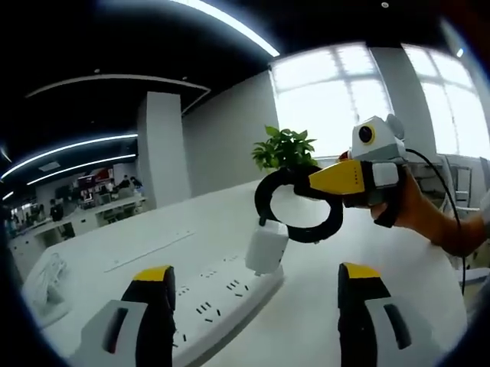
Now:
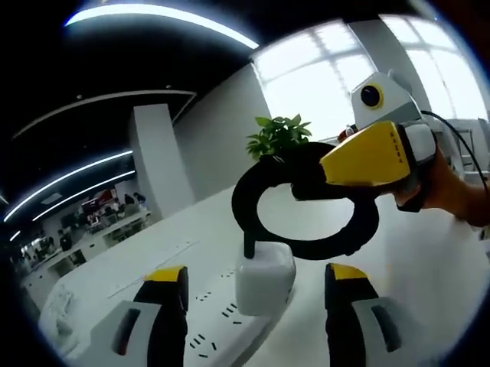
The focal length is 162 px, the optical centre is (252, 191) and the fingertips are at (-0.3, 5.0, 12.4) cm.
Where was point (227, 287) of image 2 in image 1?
[230, 268]
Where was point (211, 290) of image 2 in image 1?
[216, 270]
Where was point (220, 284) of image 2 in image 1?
[224, 266]
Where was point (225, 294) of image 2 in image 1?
[229, 273]
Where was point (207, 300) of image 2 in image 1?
[212, 277]
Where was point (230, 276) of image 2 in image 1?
[232, 260]
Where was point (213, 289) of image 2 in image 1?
[217, 269]
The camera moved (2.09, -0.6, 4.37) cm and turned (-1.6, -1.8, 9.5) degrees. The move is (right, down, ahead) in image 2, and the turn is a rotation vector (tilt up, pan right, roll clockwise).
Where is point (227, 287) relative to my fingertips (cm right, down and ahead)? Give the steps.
In image 1: (230, 268)
Lens distortion: too large to triangulate
Depth by eye ≈ 14.7 cm
Right of the camera ≈ -2.6 cm
Down from the camera ≈ 10.1 cm
From the fingertips = (right, down, depth) - fingertips = (-2.6, 10.1, 14.7) - (-0.3, 5.0, 12.4) = (-2.3, 5.1, 2.3) cm
Between the fingers? no
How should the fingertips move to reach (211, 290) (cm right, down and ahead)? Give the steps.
In image 1: (216, 270)
Lens distortion: too large to triangulate
Depth by eye ≈ 15.1 cm
Right of the camera ≈ -4.5 cm
Down from the camera ≈ 11.0 cm
From the fingertips = (right, down, depth) - fingertips = (-4.5, 11.0, 15.1) - (-0.3, 5.0, 12.4) = (-4.2, 6.0, 2.7) cm
Between the fingers? no
